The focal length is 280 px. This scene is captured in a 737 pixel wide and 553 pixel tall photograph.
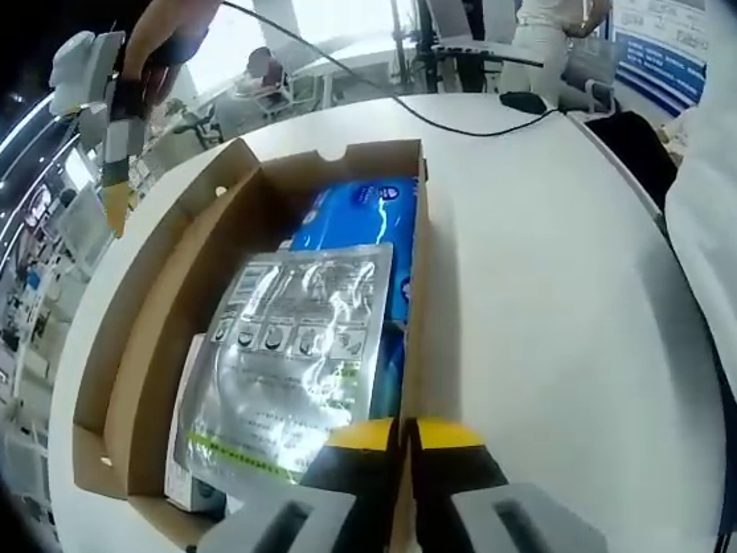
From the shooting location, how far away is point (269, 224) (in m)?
0.252

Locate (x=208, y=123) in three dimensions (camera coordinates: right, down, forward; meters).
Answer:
(-1.749, -1.661, 2.332)

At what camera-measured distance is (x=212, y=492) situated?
3.99 inches

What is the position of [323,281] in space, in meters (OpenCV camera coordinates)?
(-0.027, 0.003, 0.168)

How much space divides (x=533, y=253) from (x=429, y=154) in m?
0.217

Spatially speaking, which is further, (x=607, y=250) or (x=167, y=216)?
(x=167, y=216)

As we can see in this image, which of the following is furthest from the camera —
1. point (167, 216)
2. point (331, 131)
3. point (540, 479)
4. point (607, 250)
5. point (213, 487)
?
point (331, 131)

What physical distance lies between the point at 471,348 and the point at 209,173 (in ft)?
1.022

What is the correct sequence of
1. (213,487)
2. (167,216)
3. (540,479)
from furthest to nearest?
1. (167,216)
2. (540,479)
3. (213,487)

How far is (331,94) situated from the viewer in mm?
1866

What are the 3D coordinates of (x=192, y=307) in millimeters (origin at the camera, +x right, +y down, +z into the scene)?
(-124, 19, 168)

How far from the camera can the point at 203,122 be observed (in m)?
2.304

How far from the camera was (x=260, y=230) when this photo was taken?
23.9 centimetres

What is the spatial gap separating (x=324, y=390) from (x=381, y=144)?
18.3cm

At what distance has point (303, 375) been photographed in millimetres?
131

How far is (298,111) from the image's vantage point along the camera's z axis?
218.7cm

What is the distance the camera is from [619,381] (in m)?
0.138

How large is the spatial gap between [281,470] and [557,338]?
20.6 centimetres

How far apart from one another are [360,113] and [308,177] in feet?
1.326

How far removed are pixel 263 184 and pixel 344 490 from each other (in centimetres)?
25.3

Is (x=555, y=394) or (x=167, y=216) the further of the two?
(x=167, y=216)

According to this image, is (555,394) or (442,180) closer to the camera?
(555,394)

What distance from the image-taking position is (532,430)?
0.469 ft
